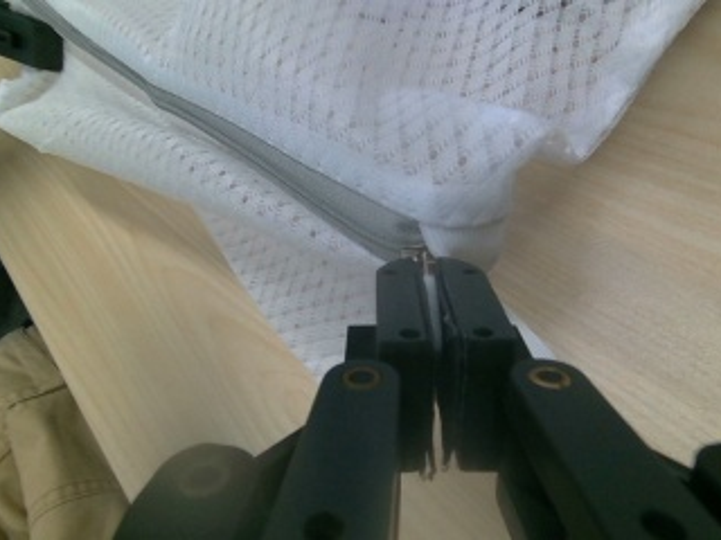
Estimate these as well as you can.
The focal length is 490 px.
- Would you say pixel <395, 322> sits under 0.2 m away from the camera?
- Yes
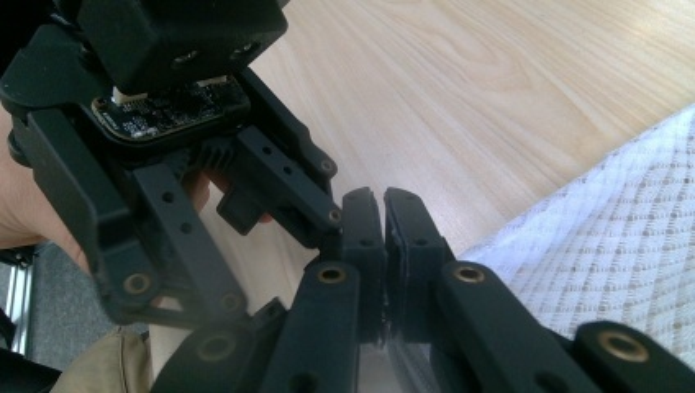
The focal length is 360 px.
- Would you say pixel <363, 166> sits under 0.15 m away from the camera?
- No
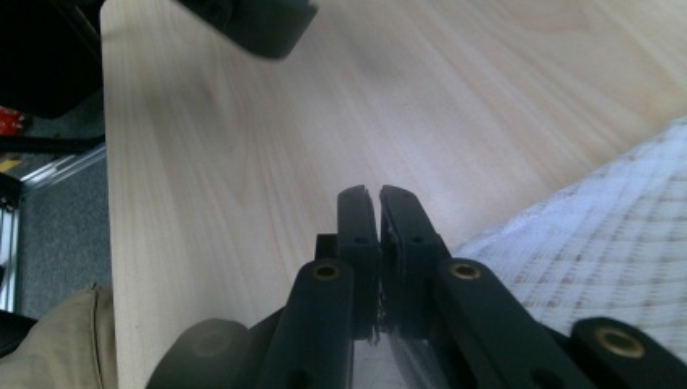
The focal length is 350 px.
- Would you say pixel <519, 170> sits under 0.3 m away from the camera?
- Yes
